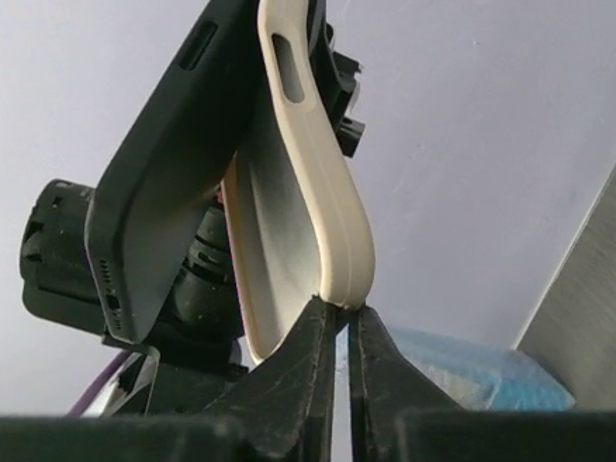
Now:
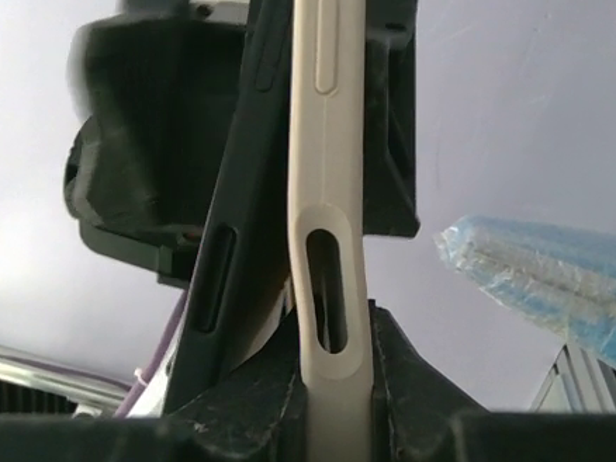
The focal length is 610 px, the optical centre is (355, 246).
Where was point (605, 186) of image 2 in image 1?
[461, 296]
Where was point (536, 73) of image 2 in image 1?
[408, 193]
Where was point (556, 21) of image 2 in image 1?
[426, 151]
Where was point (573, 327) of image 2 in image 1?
hidden
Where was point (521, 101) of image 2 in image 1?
[393, 216]
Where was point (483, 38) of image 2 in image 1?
[364, 158]
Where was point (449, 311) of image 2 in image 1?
hidden
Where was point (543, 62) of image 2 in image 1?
[414, 184]
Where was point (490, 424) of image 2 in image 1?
on the gripper
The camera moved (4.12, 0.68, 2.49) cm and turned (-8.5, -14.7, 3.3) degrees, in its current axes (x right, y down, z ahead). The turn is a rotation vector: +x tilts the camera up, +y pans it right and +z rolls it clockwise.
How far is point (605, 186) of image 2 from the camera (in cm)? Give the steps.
In image 1: (461, 296)
Lens distortion: small
Corrected for the turn = (461, 296) rotated by (8.5, 14.7, -3.3) degrees = (634, 194)
Disparity in x = 634 − 605 = 29 px
Pixels from centre = 634 − 355 = 279 px
Depth = (focal length × move right − pixels from centre × move ahead) / disparity = (610 × 4.12 − 279 × 2.49) / 29 = (2513.2 − 694.71) / 29 = 1818.49 / 29 = 62.7 cm
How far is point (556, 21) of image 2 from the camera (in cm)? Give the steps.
In image 1: (426, 151)
Lens distortion: small
Corrected for the turn = (426, 151) rotated by (8.5, 14.7, -3.3) degrees = (590, 36)
Disparity in x = 590 − 556 = 34 px
Pixels from centre = 590 − 355 = 235 px
Depth = (focal length × move right − pixels from centre × move ahead) / disparity = (610 × 4.12 − 235 × 2.49) / 34 = (2513.2 − 585.15) / 34 = 1928.05 / 34 = 56.7 cm
